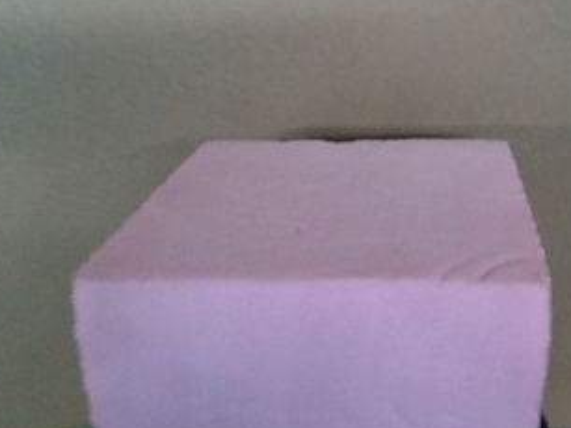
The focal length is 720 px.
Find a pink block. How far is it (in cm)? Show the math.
Pixel: (311, 326)
Opposite edges: (80, 355), (547, 355)
Apparent size = 547 − 80 = 467 px
Physical size ≈ 6.3 cm
Distance = focal length × physical size ÷ apparent size = 720 × 6.3 ÷ 467 = 9.7 cm
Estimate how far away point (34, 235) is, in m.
0.175
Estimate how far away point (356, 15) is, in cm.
15.7
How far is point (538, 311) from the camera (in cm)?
9.4
